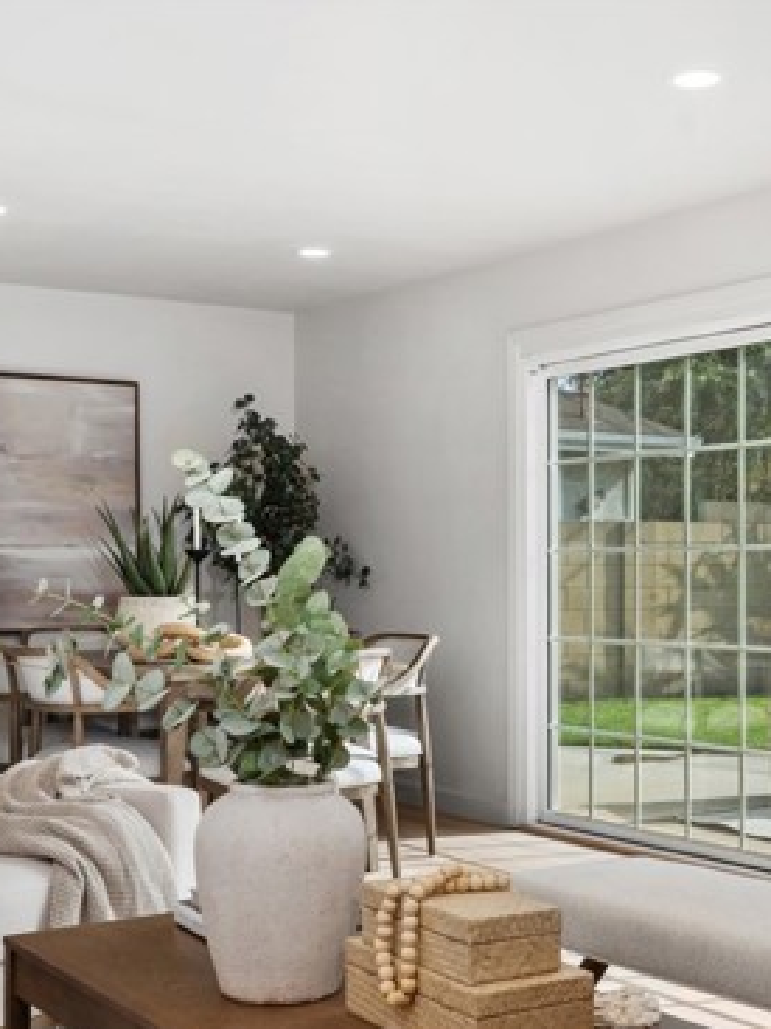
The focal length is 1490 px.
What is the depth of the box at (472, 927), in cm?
207.1
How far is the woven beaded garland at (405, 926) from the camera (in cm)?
210.6
